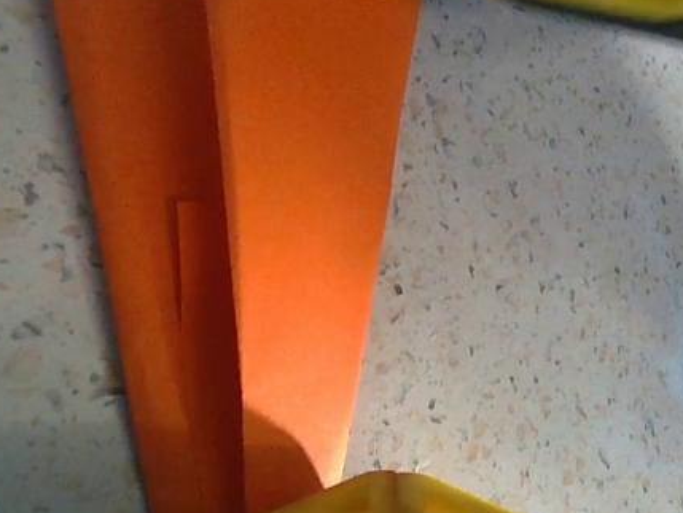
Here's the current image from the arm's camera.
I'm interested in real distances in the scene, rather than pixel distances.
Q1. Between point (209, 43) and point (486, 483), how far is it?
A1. 9.3 cm

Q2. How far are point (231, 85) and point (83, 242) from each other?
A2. 2.9 cm

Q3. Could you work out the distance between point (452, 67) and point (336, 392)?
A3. 8.2 cm

